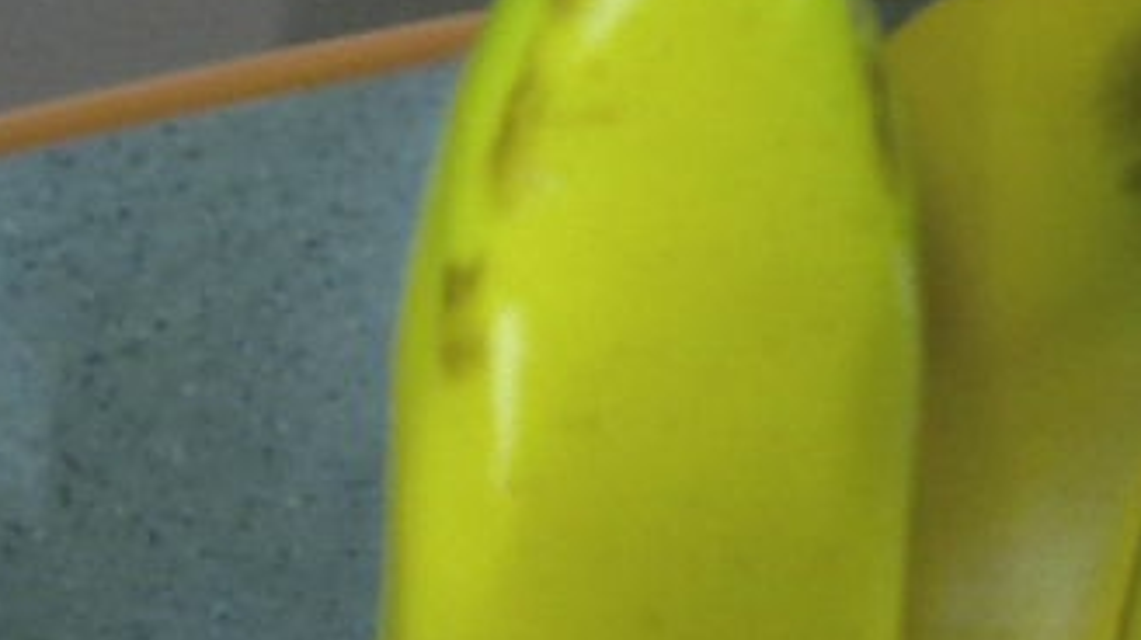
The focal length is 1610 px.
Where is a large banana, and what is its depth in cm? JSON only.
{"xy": [659, 321], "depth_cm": 11.2}
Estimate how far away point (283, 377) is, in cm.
15.8
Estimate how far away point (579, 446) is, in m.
0.11
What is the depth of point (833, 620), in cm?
11.5
